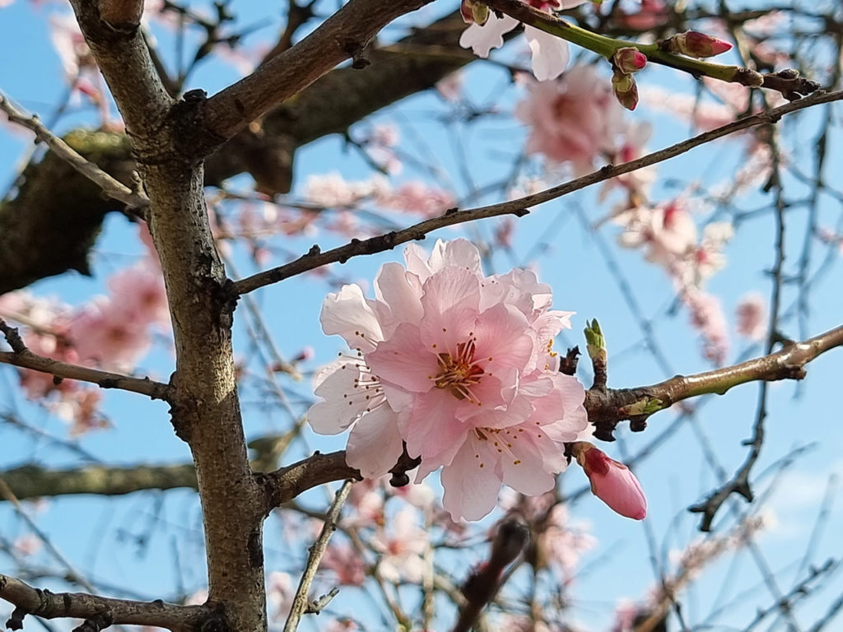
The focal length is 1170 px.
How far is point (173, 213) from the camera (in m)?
0.197
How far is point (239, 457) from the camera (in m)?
0.198
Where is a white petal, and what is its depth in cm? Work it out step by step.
Location: (374, 443)
Opposite edges: (365, 477), (385, 402)
Size in pixels = sqrt((385 - 365)^2 + (477 - 402)^2) = 78 px
Real size ≈ 1.4 cm
Distance from the camera = focal length * real size / size in pixels = 1170 * 1.4 / 78 = 21.0 cm
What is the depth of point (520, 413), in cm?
20.9
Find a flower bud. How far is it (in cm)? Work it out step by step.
Location: (611, 481)
Opposite edges: (575, 443), (644, 517)
Size in pixels = sqrt((644 - 575)^2 + (517 - 443)^2) = 101 px
Real size ≈ 1.8 cm
Distance from the camera = focal length * real size / size in pixels = 1170 * 1.8 / 101 = 20.9 cm
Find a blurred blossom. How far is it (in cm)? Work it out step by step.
Location: (571, 118)
Opposite edges: (515, 111), (623, 125)
Size in pixels = sqrt((623 - 515)^2 + (125 - 111)^2) = 109 px
Real size ≈ 3.8 cm
Distance from the camera = focal length * real size / size in pixels = 1170 * 3.8 / 109 = 40.8 cm
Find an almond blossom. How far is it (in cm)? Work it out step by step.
Location: (452, 376)
Opposite edges: (338, 292), (565, 464)
Size in pixels = sqrt((565 - 338)^2 + (464 - 292)^2) = 285 px
Real size ≈ 5.3 cm
Distance from the camera = focal length * real size / size in pixels = 1170 * 5.3 / 285 = 21.8 cm
